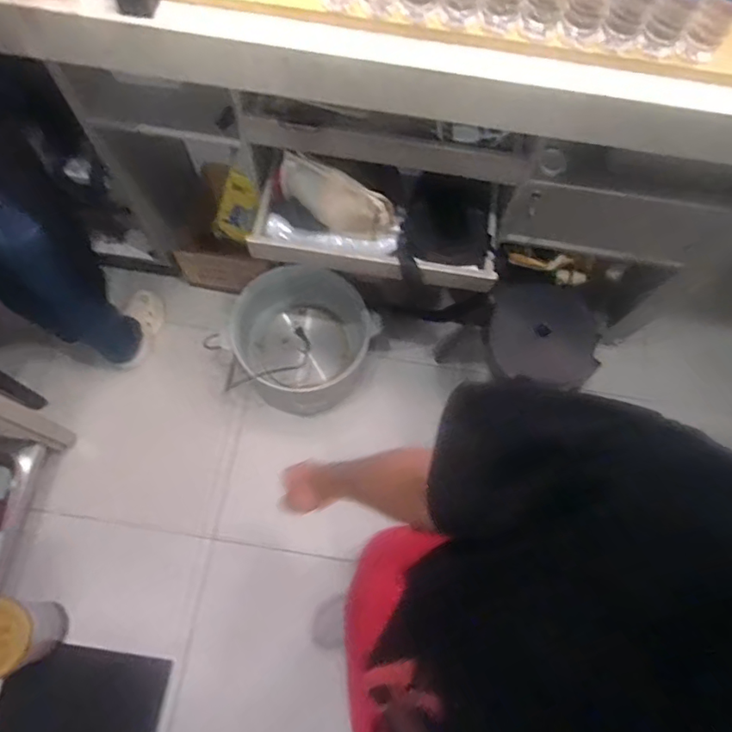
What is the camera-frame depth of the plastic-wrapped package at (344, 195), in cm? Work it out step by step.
Opposite edges: (279, 167), (390, 233)
Physical size parallel to the image plane: about 27.3 cm
Apparent size = sqrt((390 - 279)^2 + (233 - 167)^2) = 129 px
Focal length: about 550 px
Depth = focal length * physical size / apparent size = 550 * 27.3 / 129 = 116.4 cm
